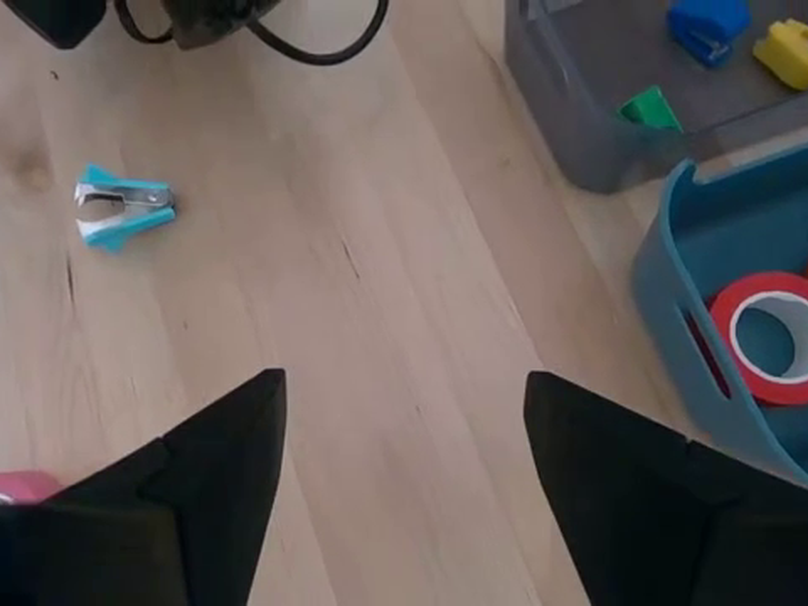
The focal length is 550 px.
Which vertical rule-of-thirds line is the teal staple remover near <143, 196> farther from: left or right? Right
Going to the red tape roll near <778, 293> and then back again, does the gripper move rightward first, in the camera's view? Yes
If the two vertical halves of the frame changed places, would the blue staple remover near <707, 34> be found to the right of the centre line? No
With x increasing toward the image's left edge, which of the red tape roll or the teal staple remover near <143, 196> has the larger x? The teal staple remover
